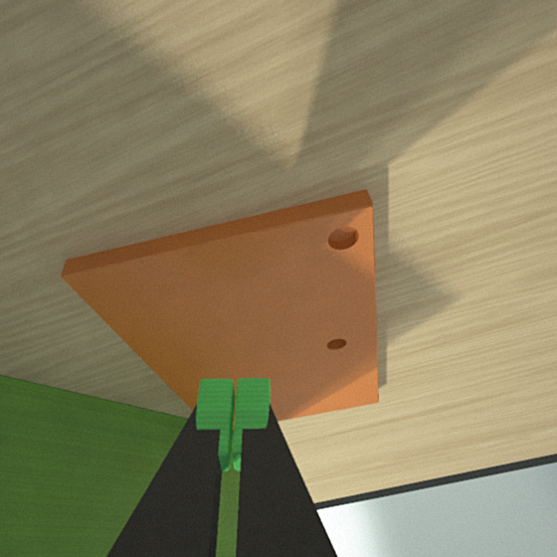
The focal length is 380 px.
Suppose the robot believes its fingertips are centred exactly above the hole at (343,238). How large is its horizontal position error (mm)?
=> 48 millimetres
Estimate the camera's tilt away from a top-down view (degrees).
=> 48°
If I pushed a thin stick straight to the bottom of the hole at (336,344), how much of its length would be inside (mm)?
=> 4 millimetres
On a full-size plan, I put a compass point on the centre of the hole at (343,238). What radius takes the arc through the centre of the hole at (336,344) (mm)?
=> 64 millimetres
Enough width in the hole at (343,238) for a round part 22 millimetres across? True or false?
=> False
